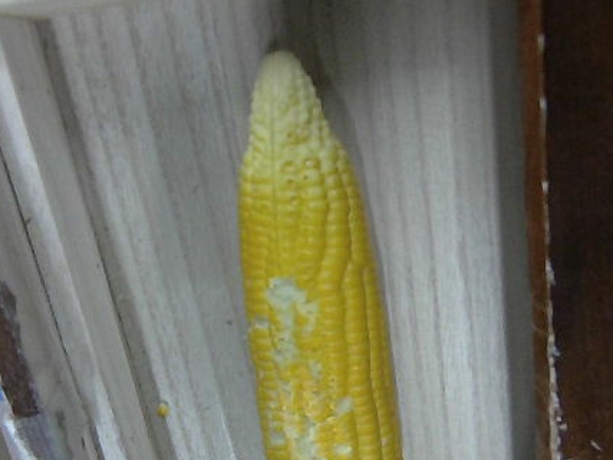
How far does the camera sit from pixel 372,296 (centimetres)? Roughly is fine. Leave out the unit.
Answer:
24
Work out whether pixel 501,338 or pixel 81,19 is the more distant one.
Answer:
pixel 501,338
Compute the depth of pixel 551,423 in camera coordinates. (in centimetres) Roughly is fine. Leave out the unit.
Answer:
21
